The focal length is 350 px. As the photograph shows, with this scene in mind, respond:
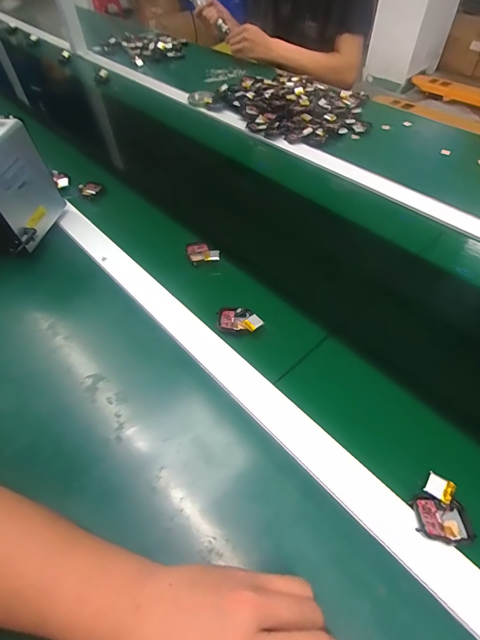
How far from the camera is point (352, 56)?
37.61 inches

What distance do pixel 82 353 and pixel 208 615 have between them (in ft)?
1.022

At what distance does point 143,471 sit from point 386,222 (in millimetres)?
519

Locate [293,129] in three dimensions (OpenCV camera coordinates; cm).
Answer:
(11.2, -39.8, 74.0)

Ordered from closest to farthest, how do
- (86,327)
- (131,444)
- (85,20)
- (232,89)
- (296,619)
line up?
1. (296,619)
2. (131,444)
3. (86,327)
4. (232,89)
5. (85,20)

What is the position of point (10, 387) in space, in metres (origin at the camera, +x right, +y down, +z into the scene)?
(-0.255, 0.075, 0.394)

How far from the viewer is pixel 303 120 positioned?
746 millimetres

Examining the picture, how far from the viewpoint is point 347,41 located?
0.933m

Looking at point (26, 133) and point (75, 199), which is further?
point (75, 199)

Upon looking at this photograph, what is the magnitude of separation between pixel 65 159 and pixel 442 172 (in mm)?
749

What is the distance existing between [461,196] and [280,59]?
0.671m

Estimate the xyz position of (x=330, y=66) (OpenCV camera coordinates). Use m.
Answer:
(0.248, -0.697, 0.972)

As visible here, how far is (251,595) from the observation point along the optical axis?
0.745ft

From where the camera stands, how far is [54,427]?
37.5 centimetres

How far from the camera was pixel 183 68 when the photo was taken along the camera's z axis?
1073mm

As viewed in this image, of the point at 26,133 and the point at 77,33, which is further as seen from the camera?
the point at 77,33

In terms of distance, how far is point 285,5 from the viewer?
103.0 cm

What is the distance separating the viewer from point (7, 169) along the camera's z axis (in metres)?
0.462

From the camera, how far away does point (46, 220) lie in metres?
0.548

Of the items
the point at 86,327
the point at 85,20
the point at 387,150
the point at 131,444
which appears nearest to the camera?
the point at 131,444

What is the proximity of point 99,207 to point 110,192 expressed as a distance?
0.120 ft

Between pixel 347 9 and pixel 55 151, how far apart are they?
0.796 m

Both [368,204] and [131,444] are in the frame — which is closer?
[131,444]
